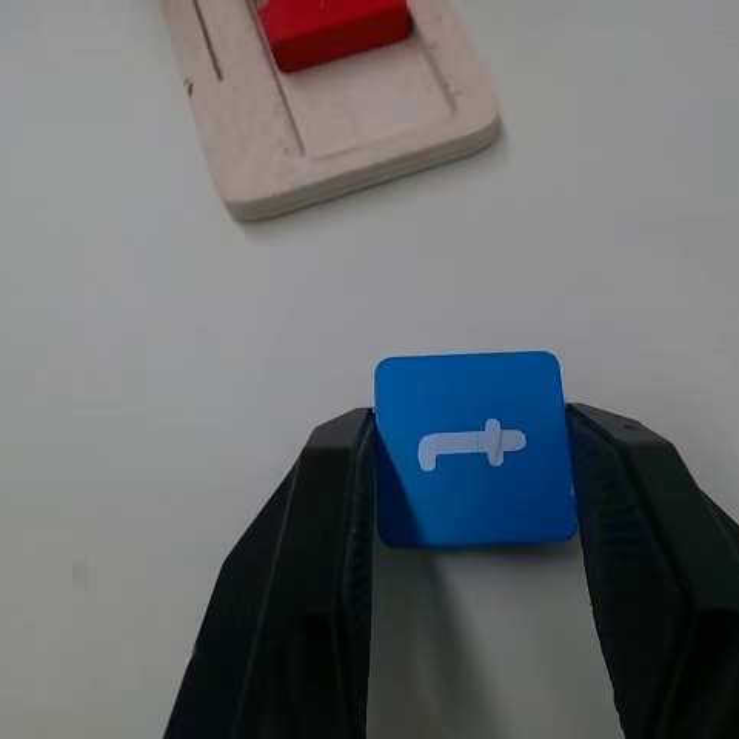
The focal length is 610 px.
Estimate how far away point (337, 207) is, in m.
0.13
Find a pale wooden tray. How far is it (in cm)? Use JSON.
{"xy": [299, 139], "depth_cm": 13.0}
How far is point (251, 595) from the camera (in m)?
0.06
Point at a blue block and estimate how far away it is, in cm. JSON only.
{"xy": [473, 461], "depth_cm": 9.5}
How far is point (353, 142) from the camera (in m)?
0.13
